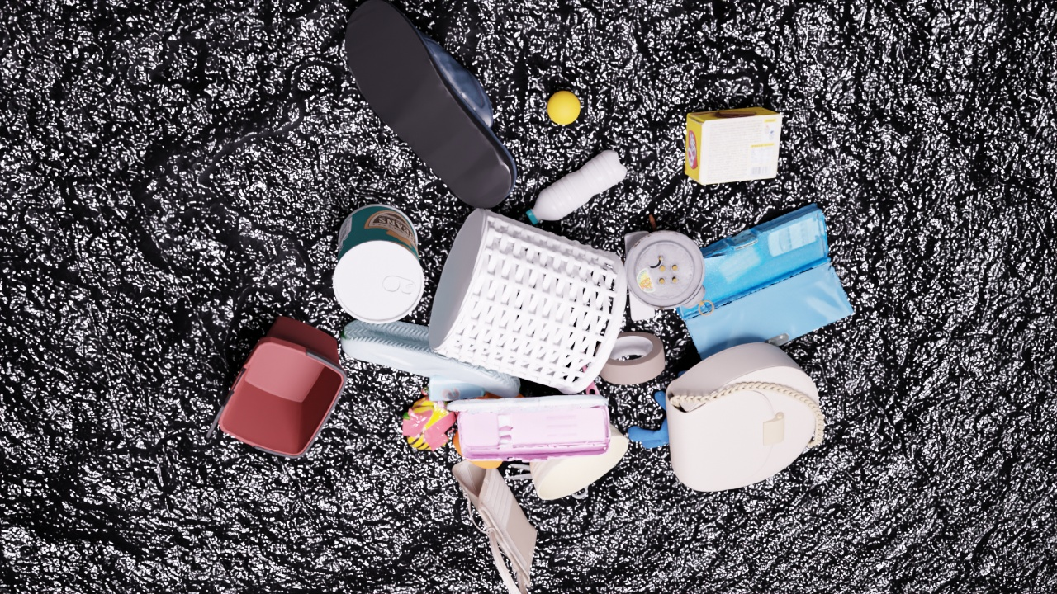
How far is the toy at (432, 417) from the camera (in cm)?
107.2
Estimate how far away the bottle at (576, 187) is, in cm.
96.9
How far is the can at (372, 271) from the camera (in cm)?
90.8
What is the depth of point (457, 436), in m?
1.042
